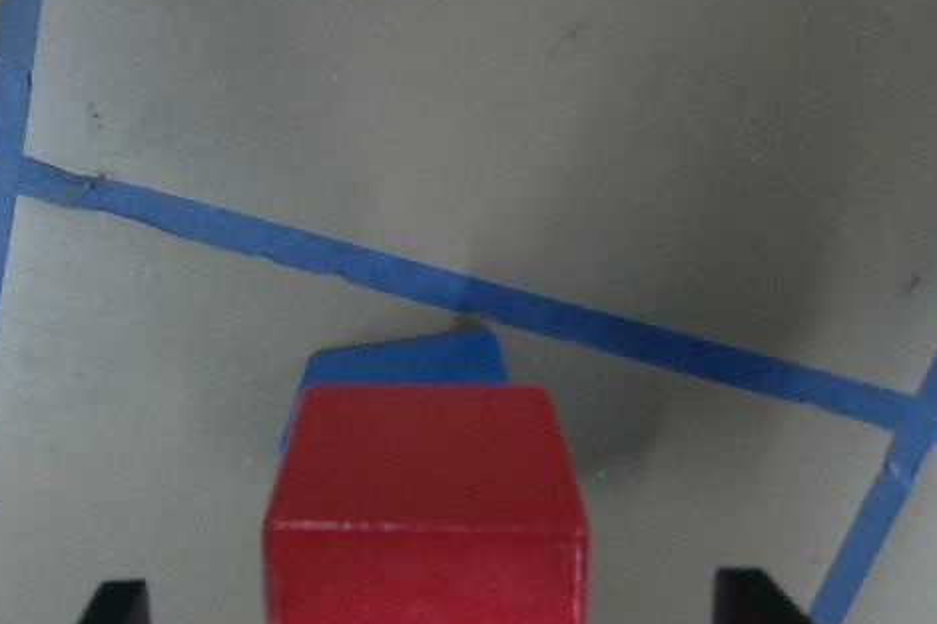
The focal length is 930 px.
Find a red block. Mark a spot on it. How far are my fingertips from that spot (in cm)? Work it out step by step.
Where the fingertips would meet: at (425, 595), depth ≈ 16.0 cm
Red block: at (425, 529), depth ≈ 13.4 cm
Ahead = object depth - fingertip depth = 13.4 - 16.0 = -2.6 cm
Right of the fingertips ≈ -0.2 cm
Down from the fingertips ≈ -1.9 cm
Straight-line distance = sqrt(ahead^2 + right^2 + down^2) = sqrt((-2.6)^2 + (-0.2)^2 + (-1.9)^2) = 3.2 cm
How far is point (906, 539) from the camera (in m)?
0.240
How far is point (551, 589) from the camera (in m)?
0.135
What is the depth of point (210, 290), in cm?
23.2
